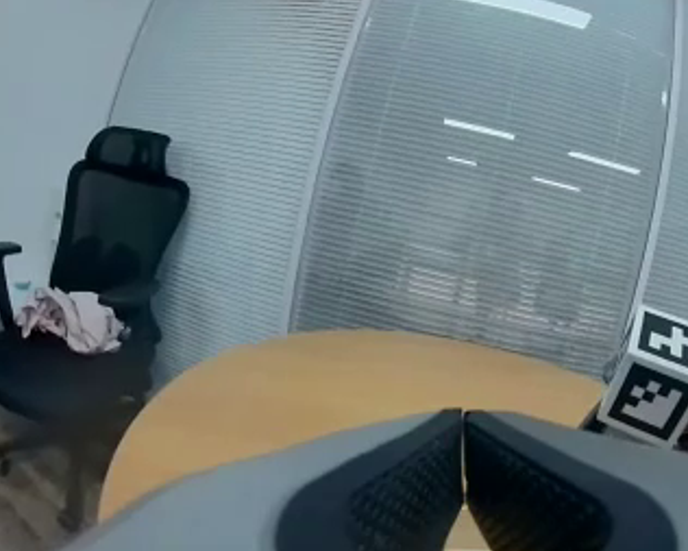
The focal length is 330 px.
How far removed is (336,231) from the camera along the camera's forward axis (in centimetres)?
108.8

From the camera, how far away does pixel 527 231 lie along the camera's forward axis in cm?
87.5

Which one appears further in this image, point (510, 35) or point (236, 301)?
point (236, 301)

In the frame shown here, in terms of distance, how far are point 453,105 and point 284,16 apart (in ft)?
2.48

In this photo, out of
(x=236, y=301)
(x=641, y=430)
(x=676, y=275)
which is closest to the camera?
(x=641, y=430)

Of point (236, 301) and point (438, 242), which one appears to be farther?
point (236, 301)

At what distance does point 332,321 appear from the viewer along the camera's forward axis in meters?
1.13

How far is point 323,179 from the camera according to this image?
1.09 metres

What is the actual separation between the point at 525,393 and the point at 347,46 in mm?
1182

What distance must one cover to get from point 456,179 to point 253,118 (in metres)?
0.76

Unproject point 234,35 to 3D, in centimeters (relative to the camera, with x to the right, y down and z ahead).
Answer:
(-49.5, -91.1, 116.2)

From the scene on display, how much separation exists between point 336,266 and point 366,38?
31.12 inches

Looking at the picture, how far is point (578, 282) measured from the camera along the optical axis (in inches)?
32.87

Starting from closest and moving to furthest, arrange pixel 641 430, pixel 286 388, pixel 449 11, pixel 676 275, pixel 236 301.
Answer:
pixel 641 430 → pixel 286 388 → pixel 676 275 → pixel 449 11 → pixel 236 301

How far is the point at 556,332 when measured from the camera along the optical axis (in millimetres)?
876

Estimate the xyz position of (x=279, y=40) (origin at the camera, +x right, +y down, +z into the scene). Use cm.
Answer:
(-29.1, -84.8, 109.8)

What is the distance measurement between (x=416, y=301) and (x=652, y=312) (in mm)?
836

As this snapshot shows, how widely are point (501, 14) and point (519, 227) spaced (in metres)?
0.75

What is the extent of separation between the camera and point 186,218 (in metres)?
1.30

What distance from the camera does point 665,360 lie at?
0.15 m

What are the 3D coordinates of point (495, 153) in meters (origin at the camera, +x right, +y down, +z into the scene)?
(0.445, -0.379, 0.884)

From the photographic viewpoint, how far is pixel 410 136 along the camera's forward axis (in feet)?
3.19

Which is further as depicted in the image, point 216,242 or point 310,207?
point 216,242
